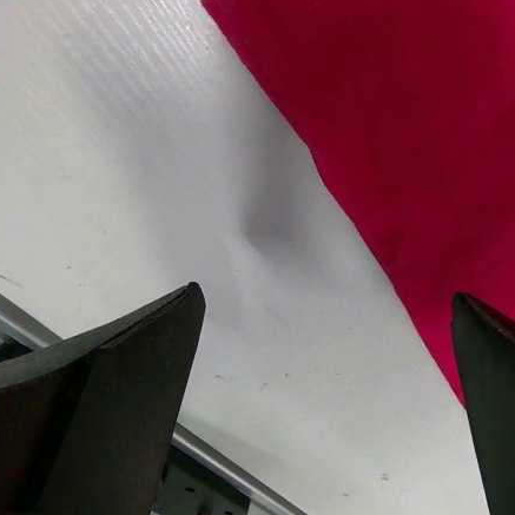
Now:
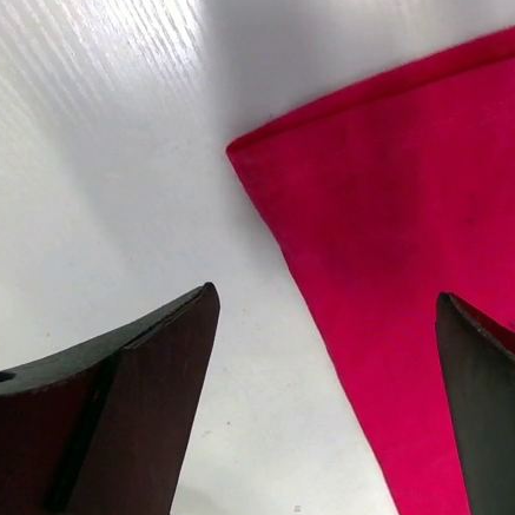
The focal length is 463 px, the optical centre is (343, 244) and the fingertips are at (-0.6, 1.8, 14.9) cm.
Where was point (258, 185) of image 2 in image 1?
[253, 48]
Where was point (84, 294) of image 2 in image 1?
[88, 214]
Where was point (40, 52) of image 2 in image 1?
out of view
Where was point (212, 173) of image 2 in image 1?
[192, 24]
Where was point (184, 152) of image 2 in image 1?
out of view
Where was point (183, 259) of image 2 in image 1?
[186, 162]
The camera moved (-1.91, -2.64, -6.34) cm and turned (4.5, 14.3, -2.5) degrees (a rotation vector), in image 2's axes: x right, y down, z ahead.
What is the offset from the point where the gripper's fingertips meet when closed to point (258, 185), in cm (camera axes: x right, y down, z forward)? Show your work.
In image 1: (253, 48)
Lens distortion: small
Corrected for the turn = (253, 48) rotated by (-4.5, -14.3, 2.5) degrees = (138, 69)
Shift in x = 138 - 258 = -120 px
Pixels from centre = 138 - 343 = -205 px
Depth = (focal length * move right - pixels from centre * move ahead) / shift = (463 * (-1.91) - (-205) * (-6.34)) / (-120) = (-884.33 - 1299.7) / (-120) = -2184.03 / (-120) = 18.2 cm
Right of the camera = (x - centre x) * depth / focal length = (258 - 343) * 18.2 / 463 = -3.3 cm
Down from the camera = (y - centre y) * depth / focal length = (185 - 244) * 18.2 / 463 = -2.3 cm
Offset = (right, down, depth) - fingertips = (-3.3, -2.3, 18.2) - (-0.6, 1.8, 14.9) = (-2.7, -4.1, 3.3) cm
If I closed now, would that point be between the fingertips? no
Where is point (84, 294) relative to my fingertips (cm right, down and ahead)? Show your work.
In image 1: (88, 214)
Lens distortion: small
Corrected for the turn = (88, 214) rotated by (-4.5, -14.3, 2.5) degrees = (-88, 232)
Shift in x = -88 - 84 = -172 px
Pixels from centre = -88 - 343 = -431 px
Depth = (focal length * move right - pixels from centre * move ahead) / shift = (463 * (-1.91) - (-431) * (-6.34)) / (-172) = (-884.33 - 2732.54) / (-172) = -3616.87 / (-172) = 21.0 cm
Right of the camera ~ -11.9 cm
Down from the camera ~ 2.3 cm
Offset = (right, down, depth) - fingertips = (-11.9, 2.3, 21.0) - (-0.6, 1.8, 14.9) = (-11.3, 0.5, 6.1) cm
If I closed now, would that point be between the fingertips? no
